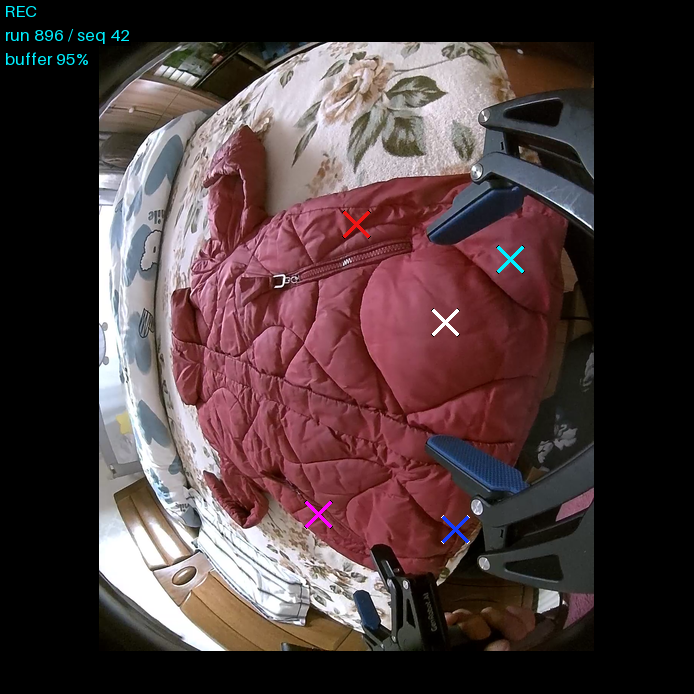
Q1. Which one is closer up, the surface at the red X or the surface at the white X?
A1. The surface at the white X

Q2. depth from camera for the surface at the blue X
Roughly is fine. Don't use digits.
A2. Eighteen centimetres

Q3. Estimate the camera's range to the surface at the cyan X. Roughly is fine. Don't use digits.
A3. Thirteen centimetres

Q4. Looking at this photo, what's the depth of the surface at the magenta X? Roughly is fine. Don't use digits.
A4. Twenty-nine centimetres

